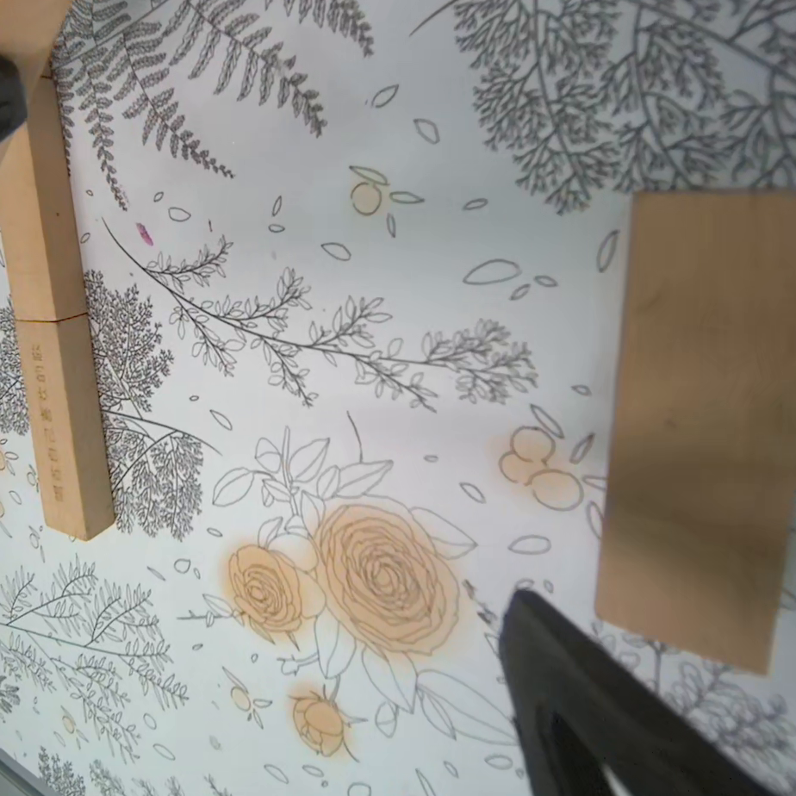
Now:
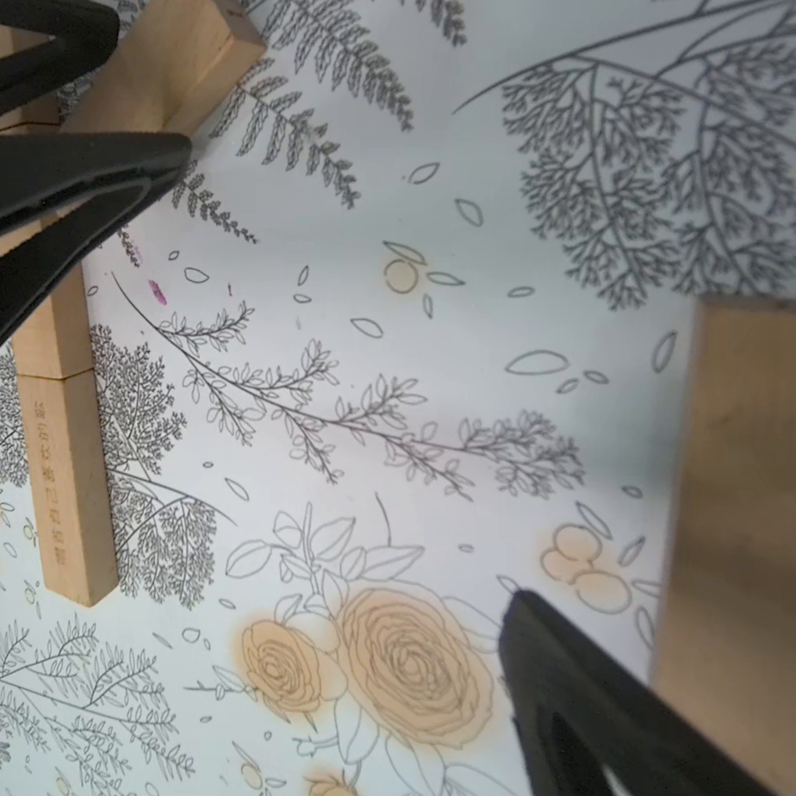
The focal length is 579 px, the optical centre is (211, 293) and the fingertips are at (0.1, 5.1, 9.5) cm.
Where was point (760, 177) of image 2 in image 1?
[690, 73]
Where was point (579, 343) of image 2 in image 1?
[529, 249]
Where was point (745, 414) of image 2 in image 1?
[672, 299]
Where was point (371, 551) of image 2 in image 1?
[345, 469]
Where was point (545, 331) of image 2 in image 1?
[499, 240]
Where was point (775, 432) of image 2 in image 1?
[703, 323]
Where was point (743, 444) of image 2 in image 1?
[676, 337]
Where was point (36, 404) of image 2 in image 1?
[33, 347]
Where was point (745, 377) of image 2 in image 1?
[675, 269]
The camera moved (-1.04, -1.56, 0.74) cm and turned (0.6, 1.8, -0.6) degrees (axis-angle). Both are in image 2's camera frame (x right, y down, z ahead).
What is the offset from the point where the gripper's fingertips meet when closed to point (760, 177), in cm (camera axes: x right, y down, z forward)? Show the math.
In image 1: (690, 73)
Lens distortion: small
Without the rotation = (690, 73) rotated by (-0.6, -1.8, 0.6) degrees = (661, 90)
Shift in x = 661 - 760 = -99 px
Pixels from centre = 661 - 211 = 450 px
Depth = (focal length · move right - pixels from centre · move ahead) / shift = (579 · (-1.04) - 450 · 0.74) / (-99) = (-602.16 - 333) / (-99) = -935.16 / (-99) = 9.4 cm
Right of the camera = (x - centre x) · depth / focal length = (760 - 211) · 9.4 / 579 = 8.9 cm
Down from the camera = (y - centre y) · depth / focal length = (177 - 293) · 9.4 / 579 = -1.9 cm
Offset = (right, down, depth) - fingertips = (8.9, -1.9, 9.4) - (0.1, 5.1, 9.5) = (8.8, -7.0, -0.1) cm
Would the fingertips close on that exact spot? no
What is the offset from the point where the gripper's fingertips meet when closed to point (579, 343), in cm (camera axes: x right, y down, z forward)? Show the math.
In image 1: (529, 249)
Lens distortion: small
Without the rotation = (529, 249) rotated by (-0.6, -1.8, 0.6) degrees = (506, 259)
Shift in y = 259 - 343 = -84 px
Pixels from centre = 259 - 293 = -34 px
Depth = (focal length · move down - pixels from centre · move ahead) / shift = (579 · (-1.56) - (-34) · 0.74) / (-84) = (-903.24 - (-25.16)) / (-84) = -878.08 / (-84) = 10.5 cm
Right of the camera = (x - centre x) · depth / focal length = (579 - 211) · 10.5 / 579 = 6.7 cm
Down from the camera = (y - centre y) · depth / focal length = (343 - 293) · 10.5 / 579 = 0.9 cm
Offset = (right, down, depth) - fingertips = (6.7, 0.9, 10.5) - (0.1, 5.1, 9.5) = (6.6, -4.2, 1.0) cm
Would the fingertips close on that exact spot? no
